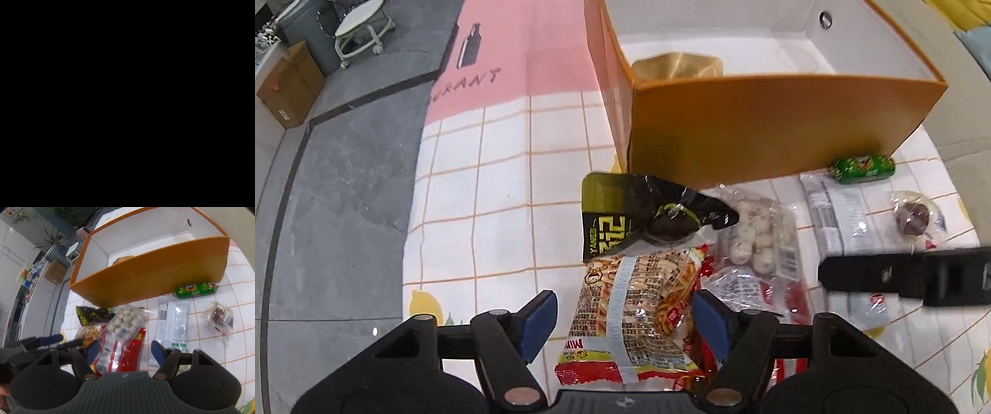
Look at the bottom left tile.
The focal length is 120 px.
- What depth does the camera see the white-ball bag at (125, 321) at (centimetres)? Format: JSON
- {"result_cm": 22.0}
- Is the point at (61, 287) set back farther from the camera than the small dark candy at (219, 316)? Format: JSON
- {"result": true}
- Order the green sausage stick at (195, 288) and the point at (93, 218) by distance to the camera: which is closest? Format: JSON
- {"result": "green sausage stick at (195, 288)"}
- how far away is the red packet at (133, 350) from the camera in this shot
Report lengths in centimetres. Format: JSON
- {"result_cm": 20.5}
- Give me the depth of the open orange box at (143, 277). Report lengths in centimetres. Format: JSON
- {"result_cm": 18.6}
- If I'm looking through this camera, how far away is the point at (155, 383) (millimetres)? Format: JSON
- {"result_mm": 49}
